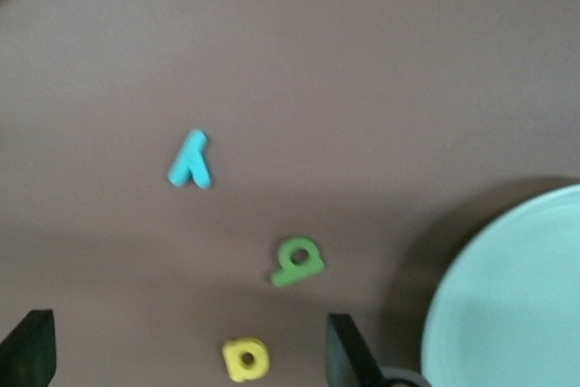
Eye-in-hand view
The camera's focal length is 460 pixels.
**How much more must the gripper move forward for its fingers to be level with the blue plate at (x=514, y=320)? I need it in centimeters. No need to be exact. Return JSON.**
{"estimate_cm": 10}

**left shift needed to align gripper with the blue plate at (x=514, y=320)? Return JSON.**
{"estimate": false}

